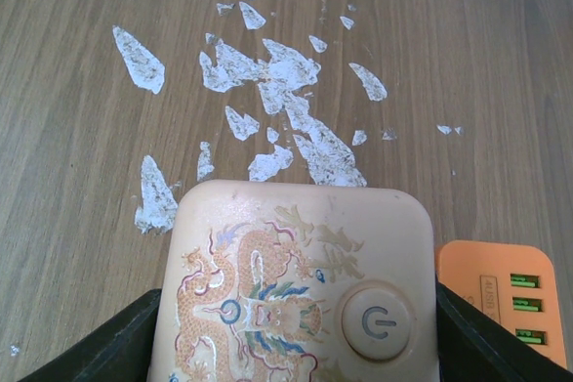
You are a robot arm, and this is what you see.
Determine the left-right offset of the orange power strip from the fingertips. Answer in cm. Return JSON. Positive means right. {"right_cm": 8.8}
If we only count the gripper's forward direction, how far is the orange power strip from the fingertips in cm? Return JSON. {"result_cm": 5.0}
